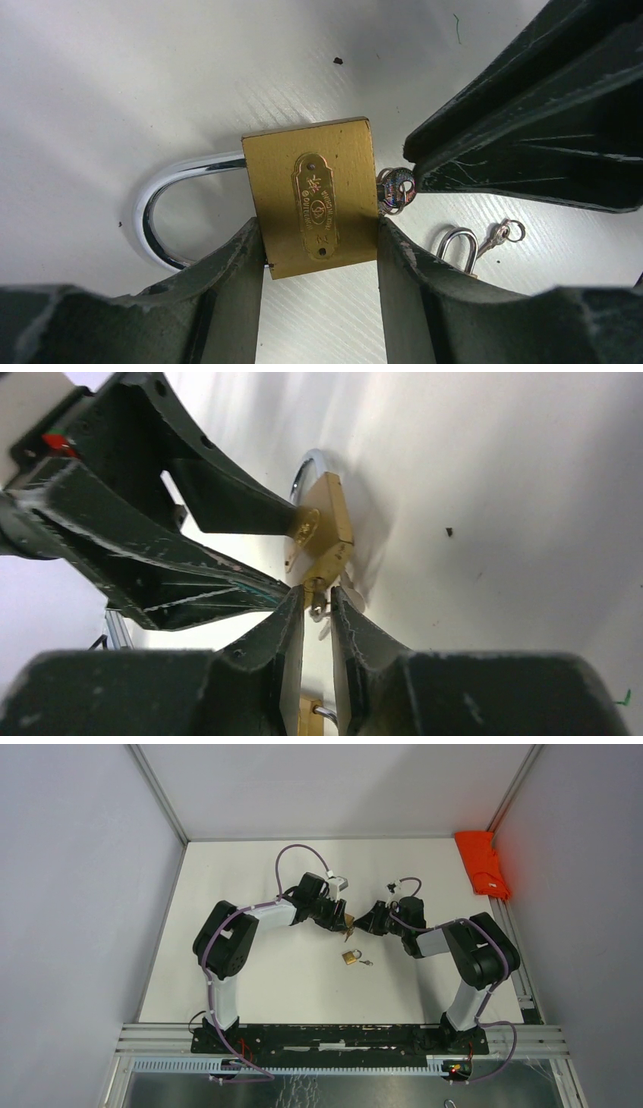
(1) the table at column 114, row 76 or the smaller padlock at column 457, row 246 nearer to camera
Solution: The table.
(2) What's the camera depth reading for the surface at column 243, row 60 in centimetres? Roughly is fine. Don't use digits.
Solution: Fifteen centimetres.
(3) Compute the depth of the surface at column 516, row 136 in camera coordinates. (Unit: centimetres) Roughly is fine. Don't use digits.
Solution: Eleven centimetres.
(4) Find the depth of the brass padlock at column 314, row 197. (Unit: centimetres) Roughly is fine. Don't use digits.
Solution: Thirteen centimetres.
(5) What is the depth value of the shackle at column 163, row 205 in centimetres? Roughly is fine. Don't use digits.
Solution: Fourteen centimetres.
(6) Which is nearer to us in this shot, the surface at column 202, row 190 or the surface at column 434, row 165?
Solution: The surface at column 434, row 165.
(7) the depth at the key at column 396, row 190 in centimetres? Roughly is fine. Don't use digits.
Solution: Fourteen centimetres.
(8) Is the distance from the camera to the surface at column 24, row 161 greater than the distance to the surface at column 243, row 29? (yes/no)
Solution: No.
